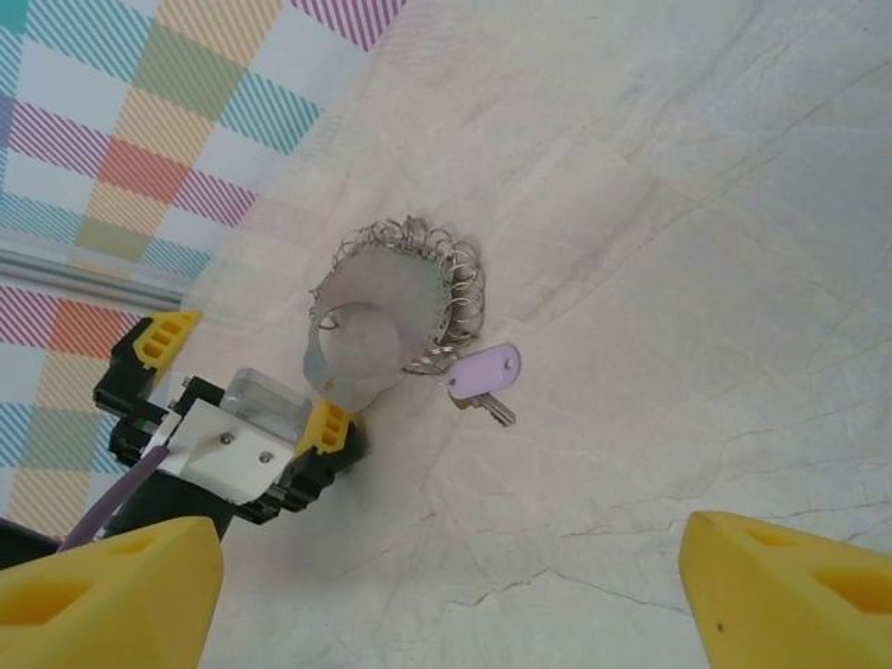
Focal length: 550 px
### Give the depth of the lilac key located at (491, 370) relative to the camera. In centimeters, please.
Around 28.9 cm.

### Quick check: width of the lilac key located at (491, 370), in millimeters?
Around 24 mm.

